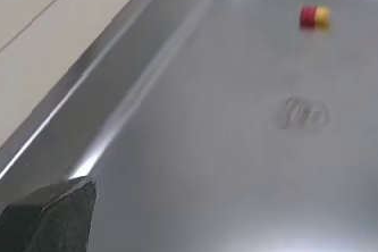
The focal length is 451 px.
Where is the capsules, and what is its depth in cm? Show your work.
Position in the image: (315, 17)
Opposite edges: (300, 17), (329, 17)
Size in pixels = 329 - 300 = 29 px
True size: about 1.7 cm
Distance from the camera = focal length * true size / size in pixels = 451 * 1.7 / 29 = 26.4 cm
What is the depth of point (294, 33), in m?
0.260
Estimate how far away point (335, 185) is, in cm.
19.2
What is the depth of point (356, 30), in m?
0.256
